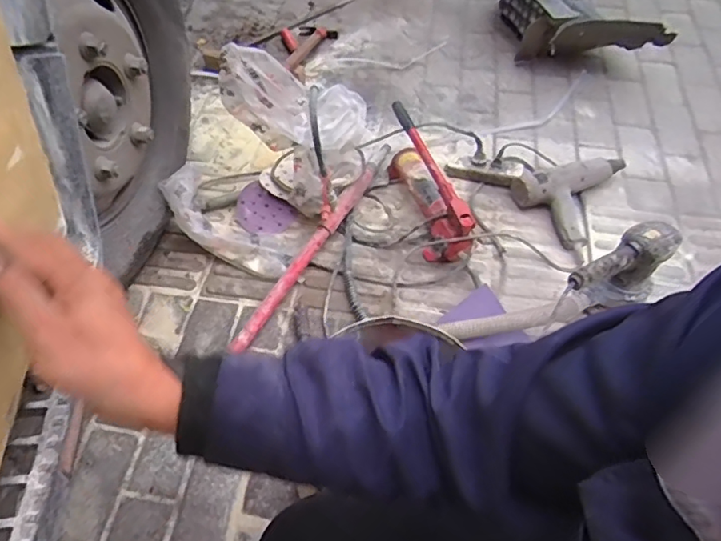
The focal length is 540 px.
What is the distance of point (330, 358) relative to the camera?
1.316 feet

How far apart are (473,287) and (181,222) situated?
61.4 cm

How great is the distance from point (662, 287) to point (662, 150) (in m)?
0.412

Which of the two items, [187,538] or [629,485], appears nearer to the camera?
[629,485]

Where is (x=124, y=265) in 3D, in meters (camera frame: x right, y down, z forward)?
(-0.467, -0.010, 1.039)

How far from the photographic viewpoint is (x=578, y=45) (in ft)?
4.914

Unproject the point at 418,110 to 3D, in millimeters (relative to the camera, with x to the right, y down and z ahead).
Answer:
(153, -430, 1460)

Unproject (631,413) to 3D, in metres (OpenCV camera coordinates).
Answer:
(0.138, 0.073, 0.285)

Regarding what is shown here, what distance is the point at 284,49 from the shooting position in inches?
65.00

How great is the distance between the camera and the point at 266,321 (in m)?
1.046

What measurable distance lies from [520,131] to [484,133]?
0.092 metres

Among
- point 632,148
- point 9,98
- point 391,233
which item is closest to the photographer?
point 9,98

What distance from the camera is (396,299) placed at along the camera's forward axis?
1.089 m

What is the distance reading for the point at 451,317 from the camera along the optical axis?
106.5cm

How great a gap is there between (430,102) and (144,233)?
0.832m

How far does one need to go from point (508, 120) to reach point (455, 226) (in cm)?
47.7

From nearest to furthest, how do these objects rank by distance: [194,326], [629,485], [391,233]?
[629,485] < [194,326] < [391,233]

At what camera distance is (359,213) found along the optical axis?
124.6 centimetres

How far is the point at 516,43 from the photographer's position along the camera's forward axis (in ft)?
5.103

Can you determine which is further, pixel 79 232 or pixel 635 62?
pixel 635 62

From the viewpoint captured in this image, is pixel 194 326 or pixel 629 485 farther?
pixel 194 326

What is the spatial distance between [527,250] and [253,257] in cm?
57.2

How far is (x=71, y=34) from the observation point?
78.5 cm
